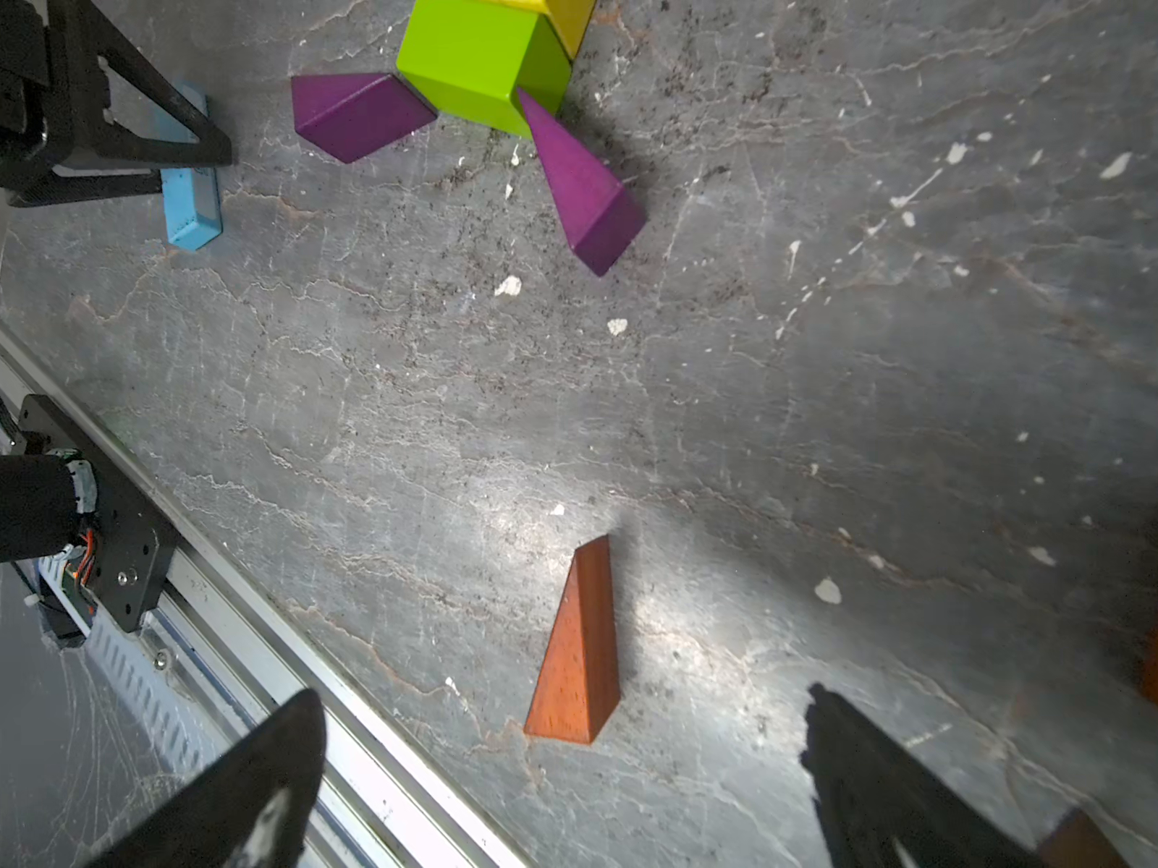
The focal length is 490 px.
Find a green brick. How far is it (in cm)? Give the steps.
Pixel: (481, 49)
Endpoints: (405, 35), (566, 86)
Span in pixels = √((566 − 405)² + (86 − 35)²) = 169 px
True span ≈ 6.7 cm
Distance = focal length × true span / span in pixels = 490 × 6.7 / 169 = 19.4 cm
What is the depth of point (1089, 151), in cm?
13.4
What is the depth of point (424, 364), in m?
0.22
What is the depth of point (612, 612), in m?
0.18
